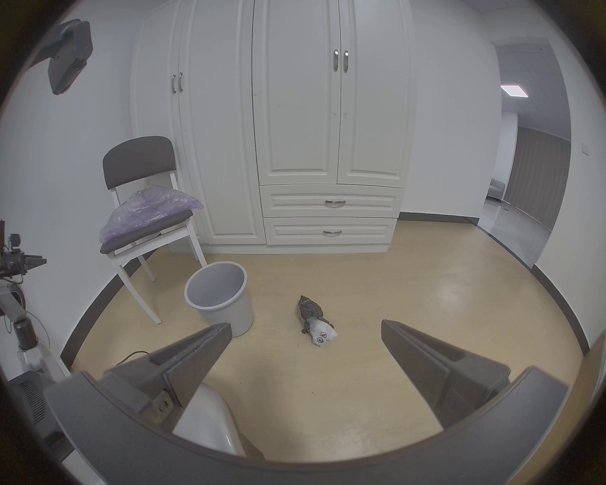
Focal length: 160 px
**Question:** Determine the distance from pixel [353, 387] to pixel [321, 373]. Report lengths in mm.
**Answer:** 116 mm

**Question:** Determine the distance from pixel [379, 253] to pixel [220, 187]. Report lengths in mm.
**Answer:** 1058 mm

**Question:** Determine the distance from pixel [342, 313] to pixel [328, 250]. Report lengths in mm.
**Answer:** 443 mm

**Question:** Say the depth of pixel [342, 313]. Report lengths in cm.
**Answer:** 67.2 cm

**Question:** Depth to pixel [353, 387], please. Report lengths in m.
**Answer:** 0.413 m

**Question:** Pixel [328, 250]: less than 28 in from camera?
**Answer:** No

